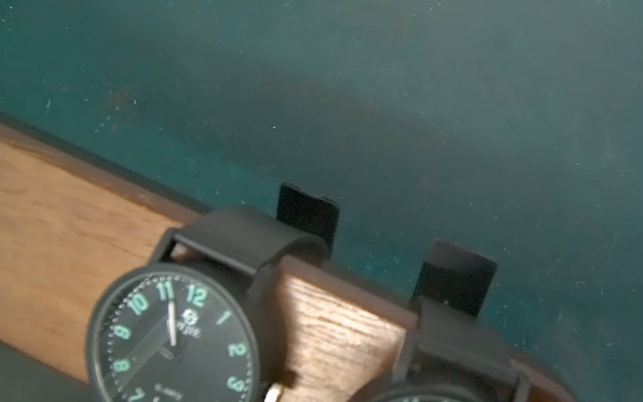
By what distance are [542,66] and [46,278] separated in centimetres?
31.7

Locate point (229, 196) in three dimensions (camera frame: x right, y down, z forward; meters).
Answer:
(-0.054, -0.002, 0.302)

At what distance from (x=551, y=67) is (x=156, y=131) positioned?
0.922 feet

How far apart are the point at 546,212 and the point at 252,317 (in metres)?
0.235

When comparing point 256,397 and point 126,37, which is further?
point 126,37

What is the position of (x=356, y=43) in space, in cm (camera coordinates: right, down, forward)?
(2.9, -10.9, 33.7)

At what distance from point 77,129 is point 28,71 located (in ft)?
0.191

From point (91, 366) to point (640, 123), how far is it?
1.114 feet

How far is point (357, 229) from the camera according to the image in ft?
0.927

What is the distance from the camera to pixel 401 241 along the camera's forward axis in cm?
27.6

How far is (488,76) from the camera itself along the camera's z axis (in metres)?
0.313

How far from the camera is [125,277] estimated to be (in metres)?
0.106

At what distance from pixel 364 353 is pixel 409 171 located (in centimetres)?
20.3

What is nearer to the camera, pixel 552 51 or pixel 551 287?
pixel 551 287

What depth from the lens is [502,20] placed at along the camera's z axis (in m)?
0.331

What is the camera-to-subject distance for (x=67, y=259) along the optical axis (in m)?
0.124

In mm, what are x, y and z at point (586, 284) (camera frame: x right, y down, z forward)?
(165, 48, 249)

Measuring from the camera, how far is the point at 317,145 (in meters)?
0.309

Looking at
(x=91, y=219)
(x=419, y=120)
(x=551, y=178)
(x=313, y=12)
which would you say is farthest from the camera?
(x=313, y=12)

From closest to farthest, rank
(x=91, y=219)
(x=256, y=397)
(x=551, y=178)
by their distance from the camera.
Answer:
(x=256, y=397) < (x=91, y=219) < (x=551, y=178)

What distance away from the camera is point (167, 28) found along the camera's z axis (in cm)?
35.9

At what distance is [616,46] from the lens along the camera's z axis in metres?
0.309

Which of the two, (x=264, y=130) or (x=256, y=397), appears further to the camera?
(x=264, y=130)
